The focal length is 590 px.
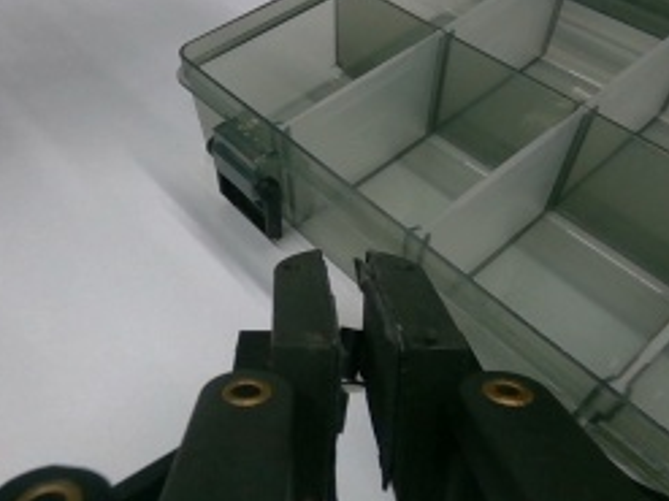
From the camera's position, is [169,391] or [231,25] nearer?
[169,391]

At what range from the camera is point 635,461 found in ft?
0.36

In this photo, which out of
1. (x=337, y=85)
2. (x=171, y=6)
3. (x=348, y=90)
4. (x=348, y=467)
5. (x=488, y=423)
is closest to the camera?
(x=488, y=423)

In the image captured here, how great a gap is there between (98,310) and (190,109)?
90mm

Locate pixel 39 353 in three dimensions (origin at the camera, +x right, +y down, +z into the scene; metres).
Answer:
(-0.084, 0.029, 0.160)

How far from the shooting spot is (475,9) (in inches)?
7.38

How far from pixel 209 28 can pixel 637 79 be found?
169 millimetres

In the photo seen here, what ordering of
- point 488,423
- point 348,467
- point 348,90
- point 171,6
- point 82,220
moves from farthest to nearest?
point 171,6 → point 82,220 → point 348,90 → point 348,467 → point 488,423

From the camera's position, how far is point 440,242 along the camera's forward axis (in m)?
0.14

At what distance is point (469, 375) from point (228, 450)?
0.106ft

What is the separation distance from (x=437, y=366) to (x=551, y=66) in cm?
19.3

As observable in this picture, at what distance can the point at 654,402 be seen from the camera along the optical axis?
0.495ft

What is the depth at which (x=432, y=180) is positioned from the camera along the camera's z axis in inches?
7.80

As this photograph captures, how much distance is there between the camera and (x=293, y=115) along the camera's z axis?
8.69 inches

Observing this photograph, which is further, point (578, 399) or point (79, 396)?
point (79, 396)

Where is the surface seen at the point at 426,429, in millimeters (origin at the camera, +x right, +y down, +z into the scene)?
(12, 23, 76)

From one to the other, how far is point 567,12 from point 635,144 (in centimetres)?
9.0

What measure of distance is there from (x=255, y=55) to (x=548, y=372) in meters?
0.13

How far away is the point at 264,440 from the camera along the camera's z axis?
0.199ft

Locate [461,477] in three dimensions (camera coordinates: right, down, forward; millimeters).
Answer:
(15, 28, 72)

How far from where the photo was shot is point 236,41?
18.5cm

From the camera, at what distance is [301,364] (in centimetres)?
7.4
